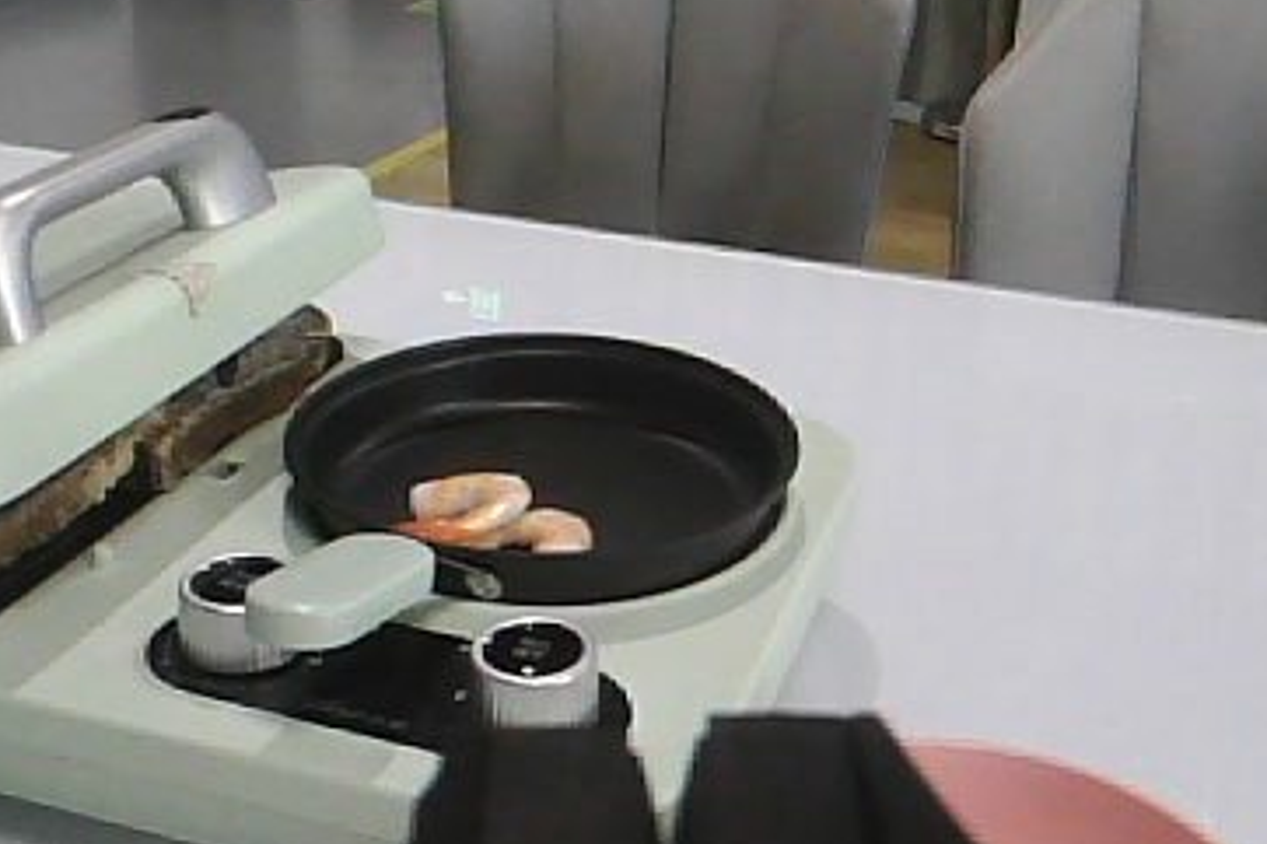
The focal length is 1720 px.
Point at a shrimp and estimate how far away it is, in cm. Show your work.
Position in the image: (470, 509)
Endpoints: (414, 509), (526, 509)
Apparent size = 526 - 414 = 112 px
Real size ≈ 3.6 cm
Depth = focal length * real size / apparent size = 1720 * 3.6 / 112 = 55.3 cm
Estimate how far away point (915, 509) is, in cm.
67.5
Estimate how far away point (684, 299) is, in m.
0.883
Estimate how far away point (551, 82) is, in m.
1.805
